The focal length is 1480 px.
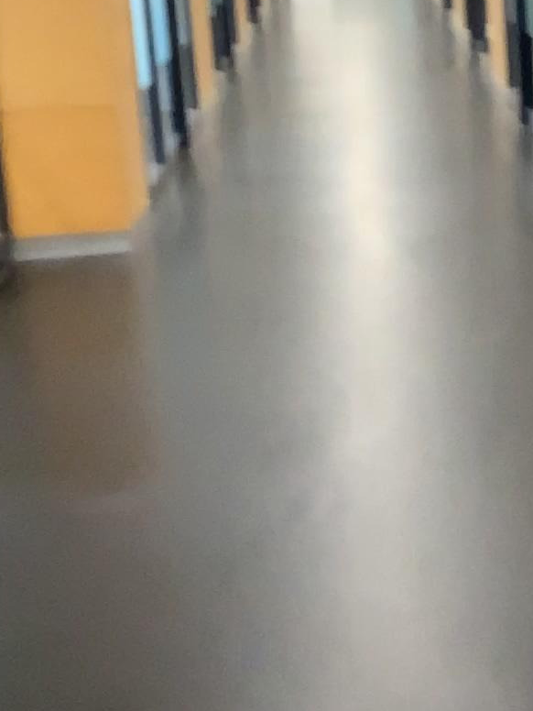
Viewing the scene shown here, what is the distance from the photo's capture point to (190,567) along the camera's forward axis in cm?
318

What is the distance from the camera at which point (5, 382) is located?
176 inches

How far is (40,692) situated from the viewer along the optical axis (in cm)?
279

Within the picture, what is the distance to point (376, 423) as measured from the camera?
12.7 ft

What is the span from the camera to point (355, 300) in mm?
4956

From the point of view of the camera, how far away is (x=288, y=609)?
2.97m
